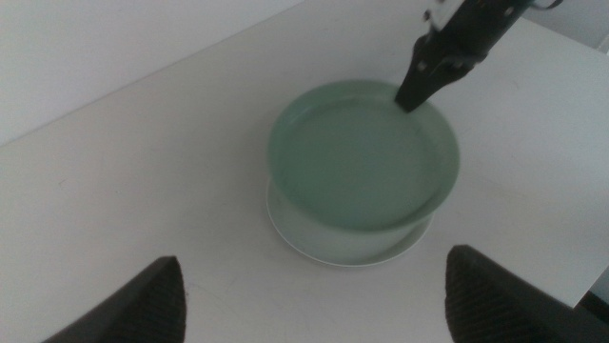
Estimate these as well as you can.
### How far does the camera sit from the surface at (599, 241)? A rough figure will do.
Around 465 millimetres.

### How far does the camera sit from the surface at (418, 198)? A rough figure will do.
Around 420 millimetres.

### How far does the camera sit from the surface at (126, 269)? A rough figure will do.
Around 460 millimetres.

### How far does the camera sit from the surface at (192, 114)? A rough figure will do.
Around 628 millimetres.

